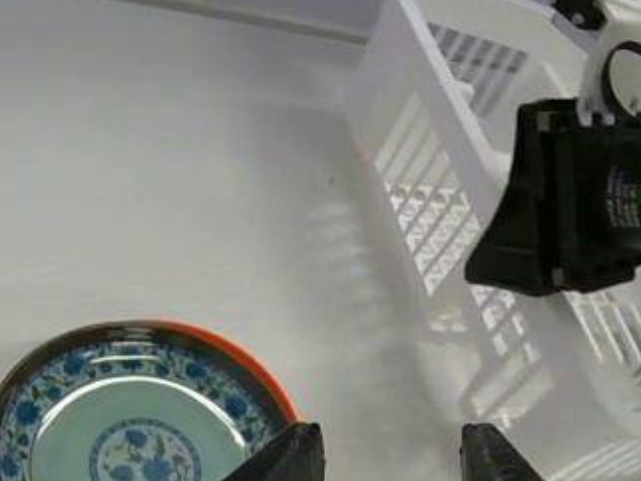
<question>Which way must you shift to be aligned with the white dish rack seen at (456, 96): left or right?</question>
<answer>Right.</answer>
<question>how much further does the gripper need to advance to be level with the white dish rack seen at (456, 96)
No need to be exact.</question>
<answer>About 15 in.</answer>
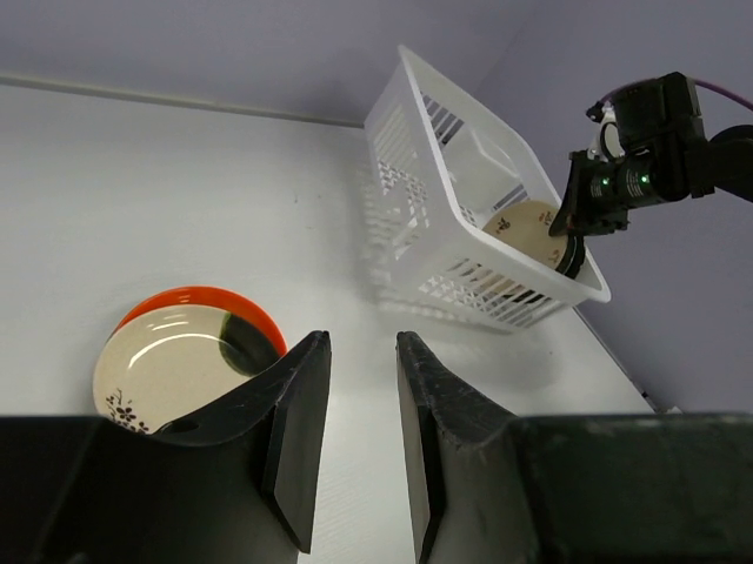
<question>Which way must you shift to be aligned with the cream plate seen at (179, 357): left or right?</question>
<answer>Left.</answer>
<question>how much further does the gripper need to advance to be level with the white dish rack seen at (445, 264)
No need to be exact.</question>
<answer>About 10 in.</answer>
